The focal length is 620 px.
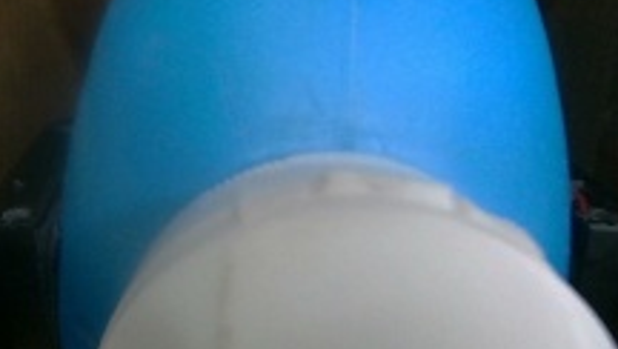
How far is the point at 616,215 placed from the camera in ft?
0.324

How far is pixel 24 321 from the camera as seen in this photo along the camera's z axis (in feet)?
0.277

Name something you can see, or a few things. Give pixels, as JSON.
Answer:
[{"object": "blue-and-white bottle", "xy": [327, 147]}]

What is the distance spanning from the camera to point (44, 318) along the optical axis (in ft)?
0.278

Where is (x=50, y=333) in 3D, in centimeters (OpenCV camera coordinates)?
(-3.7, 2.3, 8.6)

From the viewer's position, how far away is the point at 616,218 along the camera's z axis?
0.098 m

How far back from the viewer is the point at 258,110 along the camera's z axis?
0.078 metres

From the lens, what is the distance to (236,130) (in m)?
0.078

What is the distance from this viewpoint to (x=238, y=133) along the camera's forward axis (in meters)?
0.078

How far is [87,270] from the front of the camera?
0.274 feet
